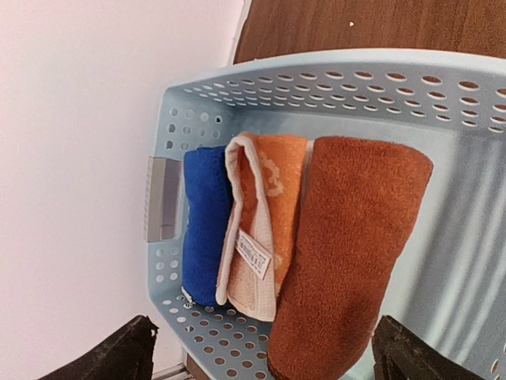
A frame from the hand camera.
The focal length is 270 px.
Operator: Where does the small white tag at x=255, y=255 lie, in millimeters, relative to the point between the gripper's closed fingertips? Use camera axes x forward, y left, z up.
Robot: 69, 4, 18
